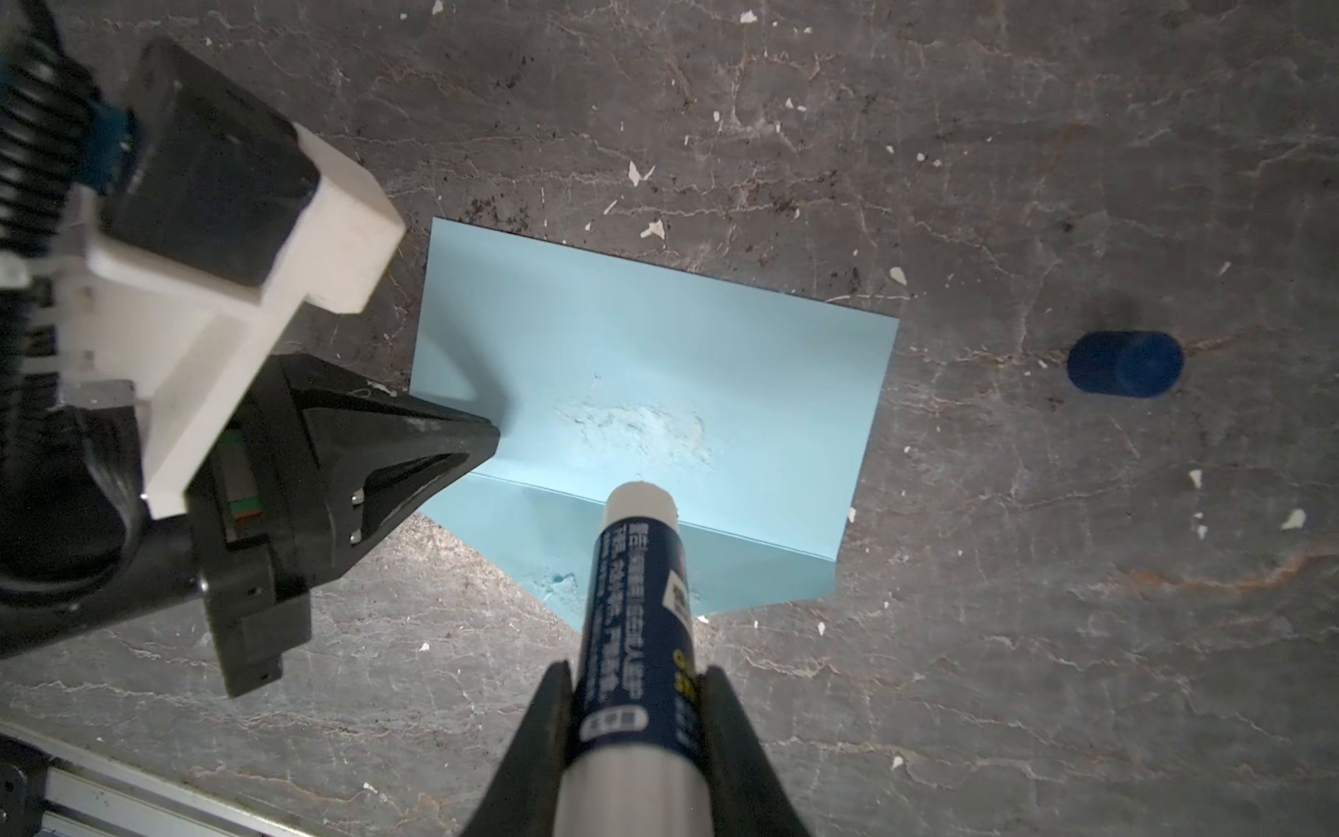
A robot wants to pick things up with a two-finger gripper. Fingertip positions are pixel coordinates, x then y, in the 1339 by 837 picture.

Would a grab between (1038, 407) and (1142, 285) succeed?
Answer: Yes

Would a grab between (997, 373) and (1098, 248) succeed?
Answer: No

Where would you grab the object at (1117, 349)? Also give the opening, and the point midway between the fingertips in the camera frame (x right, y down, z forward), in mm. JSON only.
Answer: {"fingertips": [[1097, 419], [1116, 308]], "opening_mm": 45, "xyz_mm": [202, -22, 203]}

